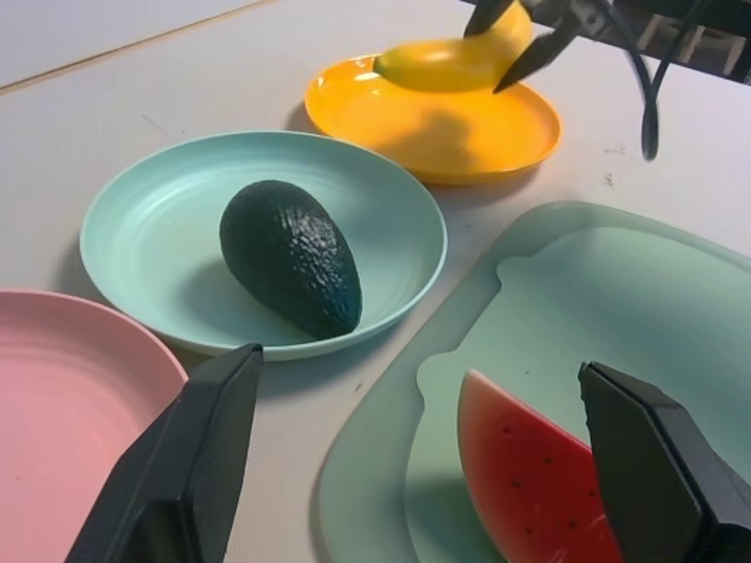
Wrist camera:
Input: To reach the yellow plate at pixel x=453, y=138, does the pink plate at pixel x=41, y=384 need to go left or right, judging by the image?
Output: Right.
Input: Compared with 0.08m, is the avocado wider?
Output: No.
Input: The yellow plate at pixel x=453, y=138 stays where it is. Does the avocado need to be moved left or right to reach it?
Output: Right.
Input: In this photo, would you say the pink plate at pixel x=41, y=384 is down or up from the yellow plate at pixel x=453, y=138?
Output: Down.
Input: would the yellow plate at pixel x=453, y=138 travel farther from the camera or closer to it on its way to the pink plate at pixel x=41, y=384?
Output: Closer.
